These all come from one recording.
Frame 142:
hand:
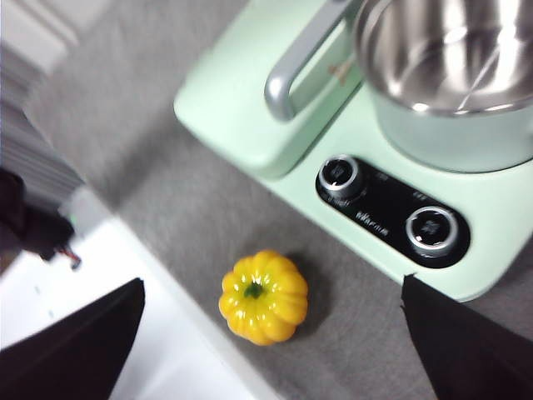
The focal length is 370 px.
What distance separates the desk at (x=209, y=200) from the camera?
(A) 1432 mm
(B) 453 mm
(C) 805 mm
(B)
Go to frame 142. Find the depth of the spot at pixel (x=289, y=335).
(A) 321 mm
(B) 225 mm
(A)
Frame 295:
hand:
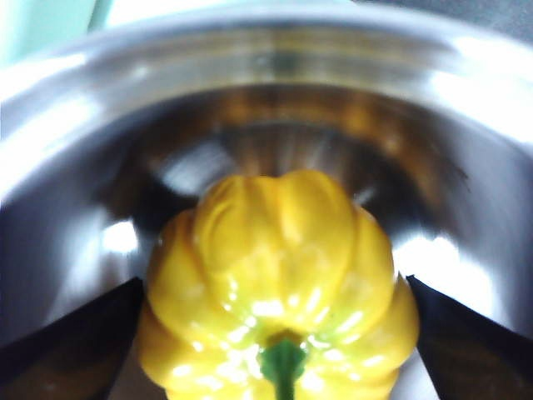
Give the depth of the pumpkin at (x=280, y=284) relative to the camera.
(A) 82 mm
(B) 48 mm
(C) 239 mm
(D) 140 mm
(A)
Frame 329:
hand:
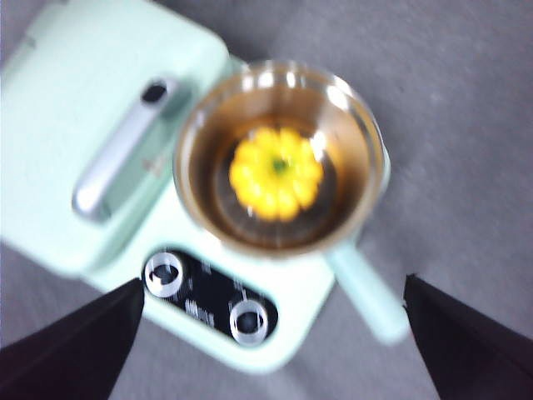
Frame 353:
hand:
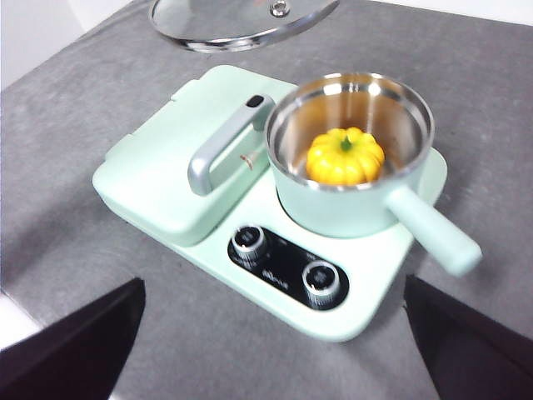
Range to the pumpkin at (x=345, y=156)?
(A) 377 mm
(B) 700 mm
(A)
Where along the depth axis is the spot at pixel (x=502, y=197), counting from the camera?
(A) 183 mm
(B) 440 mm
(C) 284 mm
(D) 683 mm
(B)
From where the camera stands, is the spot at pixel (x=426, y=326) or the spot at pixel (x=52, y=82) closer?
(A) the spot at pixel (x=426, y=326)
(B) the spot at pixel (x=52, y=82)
(A)
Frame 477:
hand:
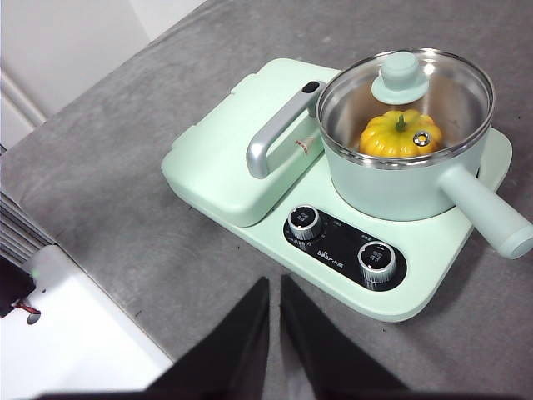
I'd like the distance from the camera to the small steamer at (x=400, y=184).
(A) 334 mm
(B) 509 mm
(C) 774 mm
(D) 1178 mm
(A)
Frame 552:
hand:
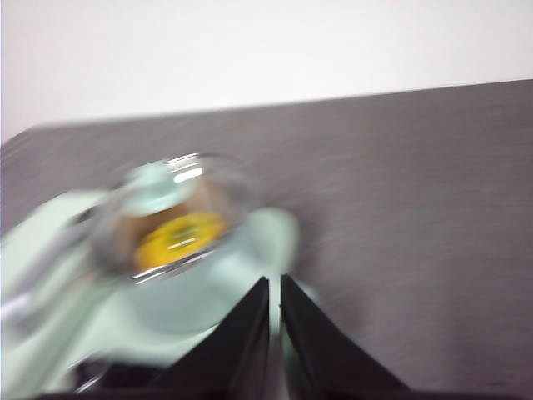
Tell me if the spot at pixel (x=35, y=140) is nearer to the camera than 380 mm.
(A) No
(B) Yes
(A)
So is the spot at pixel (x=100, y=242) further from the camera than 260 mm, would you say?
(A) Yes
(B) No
(A)
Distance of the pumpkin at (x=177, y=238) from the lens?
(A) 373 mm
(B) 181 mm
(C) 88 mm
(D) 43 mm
(A)
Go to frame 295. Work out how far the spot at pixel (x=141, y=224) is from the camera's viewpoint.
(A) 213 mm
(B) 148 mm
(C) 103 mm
(B)
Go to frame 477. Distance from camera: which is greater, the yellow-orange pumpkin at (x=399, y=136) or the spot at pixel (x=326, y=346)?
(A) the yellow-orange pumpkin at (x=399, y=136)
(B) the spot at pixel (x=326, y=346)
(A)
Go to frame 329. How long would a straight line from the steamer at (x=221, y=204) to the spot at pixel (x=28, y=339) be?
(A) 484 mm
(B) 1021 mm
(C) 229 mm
(C)
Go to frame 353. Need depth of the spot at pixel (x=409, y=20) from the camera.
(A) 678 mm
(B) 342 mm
(A)
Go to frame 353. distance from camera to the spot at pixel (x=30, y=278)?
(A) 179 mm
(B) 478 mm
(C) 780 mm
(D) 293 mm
(B)
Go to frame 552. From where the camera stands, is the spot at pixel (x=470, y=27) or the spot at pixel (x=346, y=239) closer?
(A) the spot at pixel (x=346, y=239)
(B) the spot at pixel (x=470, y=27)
(A)
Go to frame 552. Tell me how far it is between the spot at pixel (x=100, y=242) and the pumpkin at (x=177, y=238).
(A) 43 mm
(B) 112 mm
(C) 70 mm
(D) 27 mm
(C)
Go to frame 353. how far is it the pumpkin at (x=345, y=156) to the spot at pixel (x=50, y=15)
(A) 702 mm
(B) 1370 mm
(B)
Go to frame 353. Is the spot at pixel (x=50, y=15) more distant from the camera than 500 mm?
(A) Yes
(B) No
(A)
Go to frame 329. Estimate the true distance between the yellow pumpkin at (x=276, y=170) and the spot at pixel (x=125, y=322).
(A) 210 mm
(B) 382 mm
(A)
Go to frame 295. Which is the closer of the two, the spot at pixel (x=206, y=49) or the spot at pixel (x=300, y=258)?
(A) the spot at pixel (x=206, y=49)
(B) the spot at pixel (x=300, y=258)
(B)
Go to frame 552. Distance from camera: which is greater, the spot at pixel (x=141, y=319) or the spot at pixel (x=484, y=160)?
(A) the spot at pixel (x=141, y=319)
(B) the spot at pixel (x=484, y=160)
(B)
